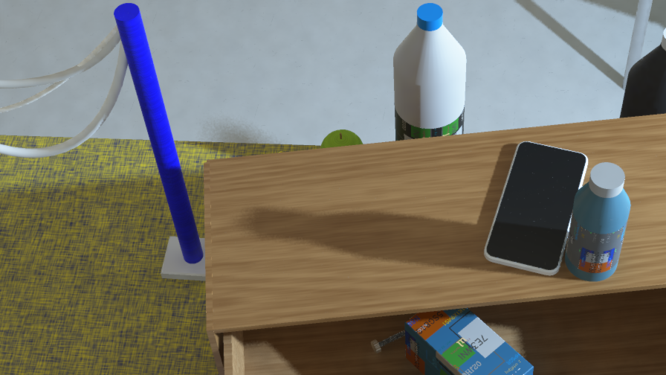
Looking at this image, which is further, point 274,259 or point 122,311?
point 122,311

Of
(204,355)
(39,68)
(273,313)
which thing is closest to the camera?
(273,313)

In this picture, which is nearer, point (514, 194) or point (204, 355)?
point (514, 194)

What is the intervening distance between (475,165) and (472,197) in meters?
0.04

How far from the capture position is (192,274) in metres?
1.53

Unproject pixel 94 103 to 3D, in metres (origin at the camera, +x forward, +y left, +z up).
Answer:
(2.811, 0.561, 0.197)

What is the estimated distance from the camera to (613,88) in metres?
2.74

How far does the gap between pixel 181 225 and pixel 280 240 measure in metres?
0.31

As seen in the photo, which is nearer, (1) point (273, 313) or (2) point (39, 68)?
(1) point (273, 313)

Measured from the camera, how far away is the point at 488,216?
3.928ft

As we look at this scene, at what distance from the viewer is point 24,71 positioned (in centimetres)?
289.0

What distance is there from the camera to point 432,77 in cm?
140.8

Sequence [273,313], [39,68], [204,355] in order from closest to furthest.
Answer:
[273,313] → [204,355] → [39,68]

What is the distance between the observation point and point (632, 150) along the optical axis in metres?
1.24

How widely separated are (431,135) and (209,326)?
0.47 m

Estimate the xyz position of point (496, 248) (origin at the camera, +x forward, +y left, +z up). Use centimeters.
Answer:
(116.3, -15.9, -5.9)

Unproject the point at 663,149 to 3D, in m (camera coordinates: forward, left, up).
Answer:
(1.235, -0.342, 0.039)

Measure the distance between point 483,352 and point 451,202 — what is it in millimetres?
153

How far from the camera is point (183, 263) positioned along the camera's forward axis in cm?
154.4

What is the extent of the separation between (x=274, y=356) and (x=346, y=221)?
18.5 centimetres

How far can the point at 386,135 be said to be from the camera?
269.8cm

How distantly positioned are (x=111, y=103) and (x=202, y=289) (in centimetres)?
32.3

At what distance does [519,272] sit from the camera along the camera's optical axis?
115.4 centimetres
